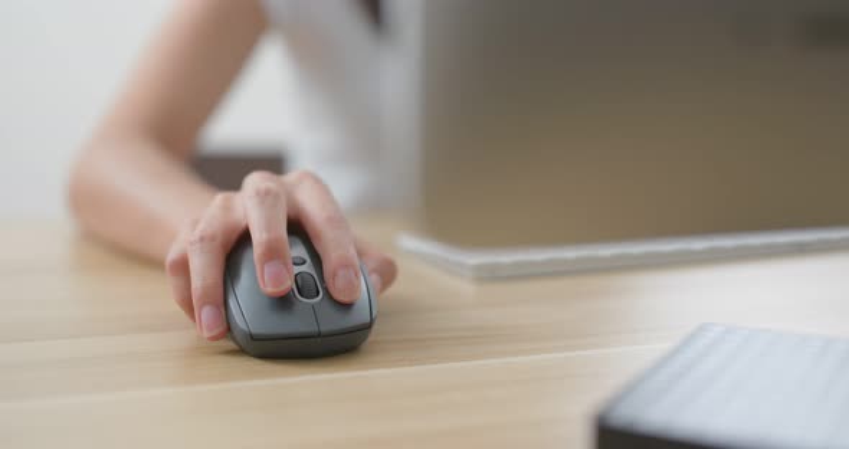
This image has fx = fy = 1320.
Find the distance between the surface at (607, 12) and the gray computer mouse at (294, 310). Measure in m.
0.281 m.

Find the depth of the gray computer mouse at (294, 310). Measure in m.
0.578 m.

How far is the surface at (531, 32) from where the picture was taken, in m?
0.733 m.

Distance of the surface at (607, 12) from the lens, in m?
0.747 m.

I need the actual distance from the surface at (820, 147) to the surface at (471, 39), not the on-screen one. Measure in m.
0.243 m.

